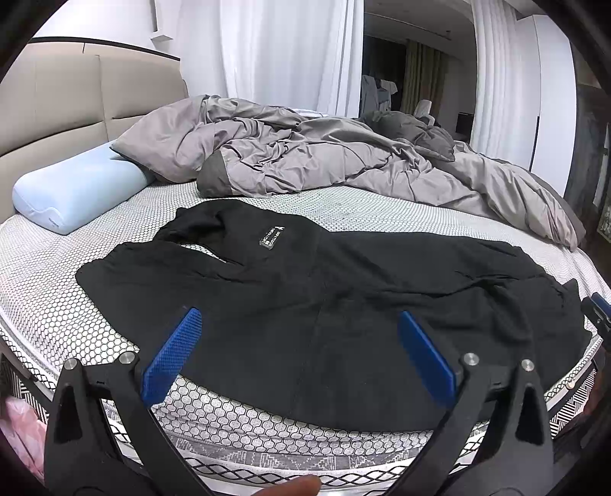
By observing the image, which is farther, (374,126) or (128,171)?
(374,126)

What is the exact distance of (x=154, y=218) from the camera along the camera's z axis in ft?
1.780

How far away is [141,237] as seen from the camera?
18.30 inches

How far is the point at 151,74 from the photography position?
114.6 centimetres

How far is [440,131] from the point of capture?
3.308ft

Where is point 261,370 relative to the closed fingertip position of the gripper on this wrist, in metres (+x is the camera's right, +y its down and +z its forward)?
(-0.042, 0.108, 0.103)

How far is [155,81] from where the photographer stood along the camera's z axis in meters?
1.216

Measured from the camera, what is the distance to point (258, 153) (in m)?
0.788

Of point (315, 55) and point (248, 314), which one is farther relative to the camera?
point (315, 55)

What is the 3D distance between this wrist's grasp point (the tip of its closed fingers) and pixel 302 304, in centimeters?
20.0

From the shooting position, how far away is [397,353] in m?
0.255

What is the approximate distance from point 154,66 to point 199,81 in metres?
0.596

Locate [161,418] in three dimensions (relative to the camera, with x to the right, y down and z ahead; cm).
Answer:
(-15.9, 20.3, 18.0)

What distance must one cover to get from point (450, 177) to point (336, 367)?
0.913 metres

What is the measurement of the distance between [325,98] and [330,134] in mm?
1133

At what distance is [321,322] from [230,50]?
225.5 cm

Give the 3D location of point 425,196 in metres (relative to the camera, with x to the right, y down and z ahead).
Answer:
(0.484, -0.180, 0.802)

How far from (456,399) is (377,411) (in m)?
0.194

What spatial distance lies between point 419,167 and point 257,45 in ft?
5.946

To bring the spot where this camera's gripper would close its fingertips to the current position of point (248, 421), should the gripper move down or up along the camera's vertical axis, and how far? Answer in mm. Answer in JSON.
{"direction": "down", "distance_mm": 157}

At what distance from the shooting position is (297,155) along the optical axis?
32.82 inches

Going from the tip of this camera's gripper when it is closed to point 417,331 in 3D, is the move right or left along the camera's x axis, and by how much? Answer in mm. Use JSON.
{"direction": "right", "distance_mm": 55}

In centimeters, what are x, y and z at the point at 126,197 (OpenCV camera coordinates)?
(-57.1, -15.0, 61.9)

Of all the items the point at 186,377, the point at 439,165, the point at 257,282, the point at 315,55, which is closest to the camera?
the point at 186,377

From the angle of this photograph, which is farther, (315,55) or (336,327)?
(315,55)

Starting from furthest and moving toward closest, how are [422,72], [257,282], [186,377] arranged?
[422,72]
[257,282]
[186,377]

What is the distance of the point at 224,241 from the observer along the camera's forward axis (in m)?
0.447
